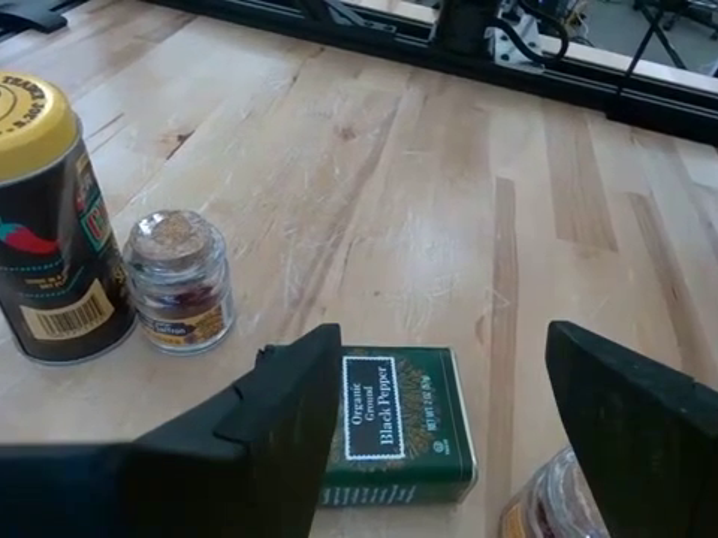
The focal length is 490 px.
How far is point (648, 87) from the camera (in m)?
0.48
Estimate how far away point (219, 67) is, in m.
0.41
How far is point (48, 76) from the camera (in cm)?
35.7
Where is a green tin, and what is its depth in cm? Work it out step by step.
Position in the image: (403, 462)
Opposite edges: (398, 347), (398, 504)
Apparent size = 504 - 347 = 157 px
Physical size: about 5.9 cm
Depth = focal length * physical size / apparent size = 490 * 5.9 / 157 = 18.4 cm
